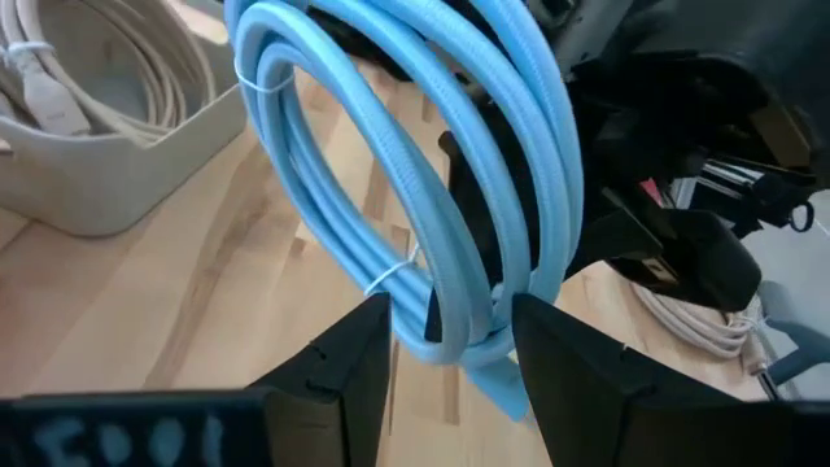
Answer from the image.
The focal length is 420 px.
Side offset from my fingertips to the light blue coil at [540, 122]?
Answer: Right by 1.7 centimeters.
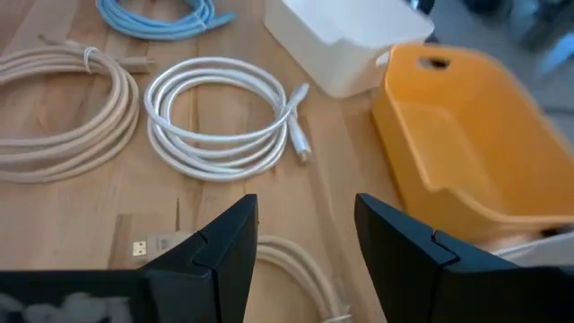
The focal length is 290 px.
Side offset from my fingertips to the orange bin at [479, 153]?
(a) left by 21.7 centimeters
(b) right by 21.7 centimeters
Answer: b
